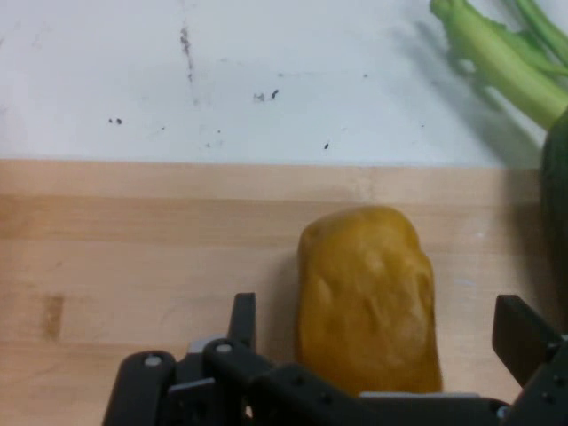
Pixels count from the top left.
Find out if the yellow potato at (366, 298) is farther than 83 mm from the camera yes
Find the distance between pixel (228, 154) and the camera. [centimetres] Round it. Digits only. 30
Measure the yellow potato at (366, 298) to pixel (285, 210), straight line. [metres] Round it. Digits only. 0.08
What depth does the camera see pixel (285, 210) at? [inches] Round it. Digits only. 11
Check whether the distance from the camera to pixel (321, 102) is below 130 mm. no
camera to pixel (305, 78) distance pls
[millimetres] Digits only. 314
